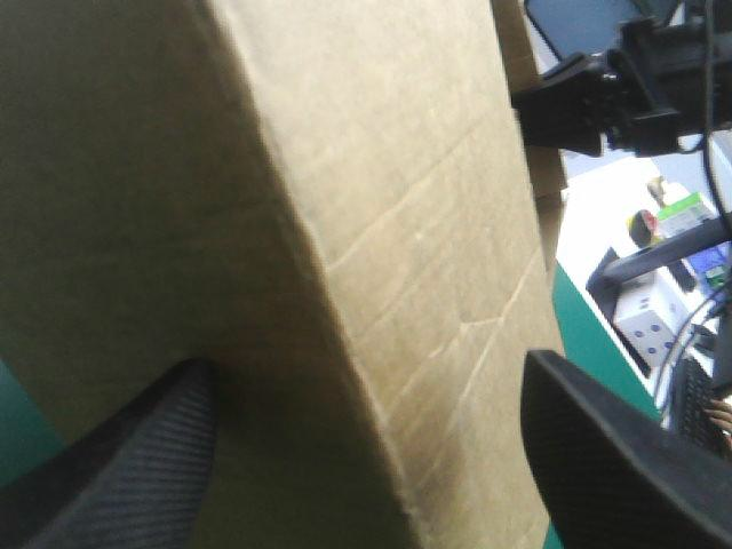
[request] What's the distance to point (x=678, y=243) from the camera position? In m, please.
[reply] 0.984 meters or so.
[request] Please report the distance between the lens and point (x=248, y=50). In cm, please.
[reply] I'd estimate 9.0 centimeters.
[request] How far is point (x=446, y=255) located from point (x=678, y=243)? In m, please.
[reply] They're about 0.982 meters apart.
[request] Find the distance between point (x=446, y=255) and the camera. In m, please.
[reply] 0.153 meters.
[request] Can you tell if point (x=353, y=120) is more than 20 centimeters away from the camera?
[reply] no
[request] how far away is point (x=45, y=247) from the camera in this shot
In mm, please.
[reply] Close to 124 millimeters.
